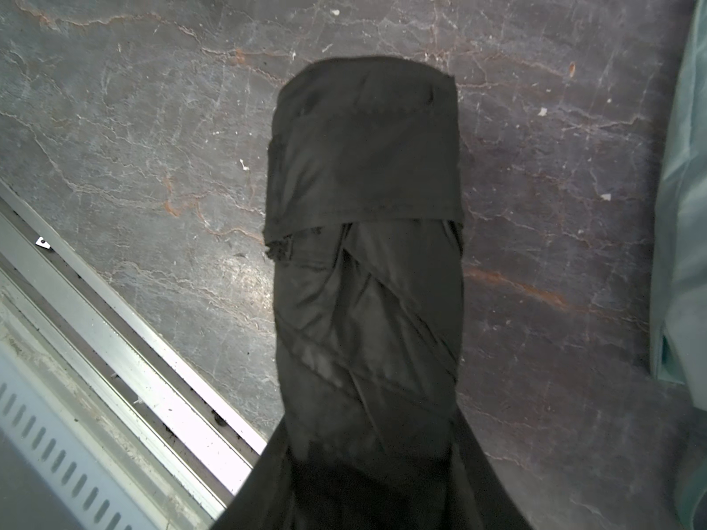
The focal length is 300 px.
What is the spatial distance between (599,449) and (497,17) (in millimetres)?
223

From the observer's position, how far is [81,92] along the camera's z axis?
21.4cm

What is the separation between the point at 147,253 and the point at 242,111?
0.354 feet

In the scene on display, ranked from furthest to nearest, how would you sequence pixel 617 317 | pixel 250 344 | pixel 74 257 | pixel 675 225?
pixel 74 257 → pixel 250 344 → pixel 617 317 → pixel 675 225

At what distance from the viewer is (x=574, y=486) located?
0.499ft

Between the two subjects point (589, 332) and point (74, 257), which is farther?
point (74, 257)

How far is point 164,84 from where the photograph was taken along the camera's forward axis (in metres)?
0.202

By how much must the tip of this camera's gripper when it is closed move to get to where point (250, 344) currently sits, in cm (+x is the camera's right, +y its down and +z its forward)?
(-6.8, -0.3, 9.1)

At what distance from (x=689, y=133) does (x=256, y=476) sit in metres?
0.202

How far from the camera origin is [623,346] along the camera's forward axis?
0.148 meters

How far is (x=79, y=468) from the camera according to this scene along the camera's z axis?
209 mm

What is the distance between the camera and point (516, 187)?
0.158 metres

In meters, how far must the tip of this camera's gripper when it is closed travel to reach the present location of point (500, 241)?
0.116

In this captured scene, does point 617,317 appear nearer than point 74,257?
Yes

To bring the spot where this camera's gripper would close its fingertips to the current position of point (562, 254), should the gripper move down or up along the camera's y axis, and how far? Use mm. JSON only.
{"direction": "up", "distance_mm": 53}

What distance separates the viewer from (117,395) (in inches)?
8.19

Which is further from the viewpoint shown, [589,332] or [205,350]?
[205,350]

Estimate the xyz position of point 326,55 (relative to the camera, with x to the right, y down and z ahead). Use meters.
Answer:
(-0.016, -0.120, 0.179)

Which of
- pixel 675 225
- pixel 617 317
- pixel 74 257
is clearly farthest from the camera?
pixel 74 257

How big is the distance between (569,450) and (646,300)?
0.269 feet

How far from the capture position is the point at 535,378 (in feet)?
0.512

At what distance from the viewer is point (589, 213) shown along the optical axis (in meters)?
0.151

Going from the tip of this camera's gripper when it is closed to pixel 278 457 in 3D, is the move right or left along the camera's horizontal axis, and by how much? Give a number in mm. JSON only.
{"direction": "left", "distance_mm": 23}

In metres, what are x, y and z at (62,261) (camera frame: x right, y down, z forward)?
(-0.205, -0.003, 0.217)

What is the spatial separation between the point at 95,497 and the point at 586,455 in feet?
0.988

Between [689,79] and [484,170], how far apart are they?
89 millimetres

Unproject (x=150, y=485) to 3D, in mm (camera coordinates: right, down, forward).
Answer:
(-130, 133, 200)
